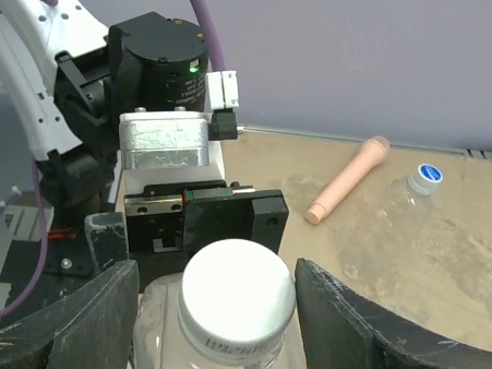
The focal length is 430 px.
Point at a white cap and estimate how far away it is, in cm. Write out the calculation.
Location: (237, 300)
Endpoints: (237, 239), (237, 365)
Apparent size = 365 − 239 = 126 px
True size ≈ 4.2 cm
Depth = focal length × true size ÷ apparent size = 430 × 4.2 ÷ 126 = 14.3 cm
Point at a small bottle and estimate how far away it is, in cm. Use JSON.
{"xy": [399, 222], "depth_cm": 53.7}
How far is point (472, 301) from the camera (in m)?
0.639
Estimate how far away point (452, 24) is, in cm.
69.1
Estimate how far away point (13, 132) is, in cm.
71.2
